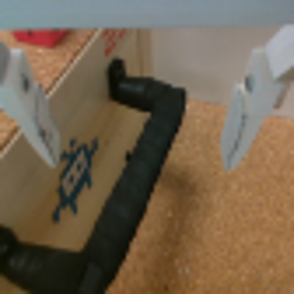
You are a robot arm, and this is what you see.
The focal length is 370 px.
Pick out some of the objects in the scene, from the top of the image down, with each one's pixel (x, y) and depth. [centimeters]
red object: [47, 40], 27.8 cm
wooden drawer: [82, 106], 30.5 cm

